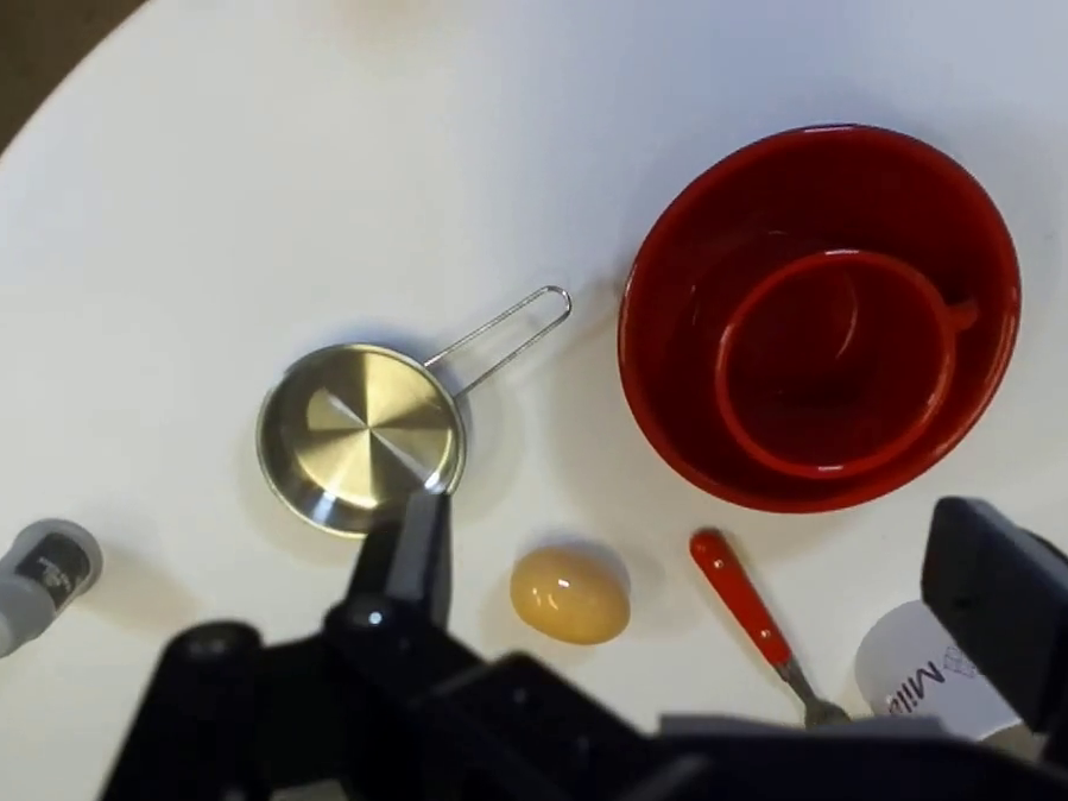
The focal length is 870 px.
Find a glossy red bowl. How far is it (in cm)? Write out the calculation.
Pixel: (770, 202)
Edges: (645, 434), (992, 203)
Span in the image = √((992 − 645)² + (434 − 203)²) = 417 px
Physical span ≈ 16.2 cm
Depth = focal length × physical span / span in the image = 870 × 16.2 / 417 = 33.8 cm
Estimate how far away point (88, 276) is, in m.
0.422
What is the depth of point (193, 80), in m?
0.389
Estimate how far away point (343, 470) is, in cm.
44.7
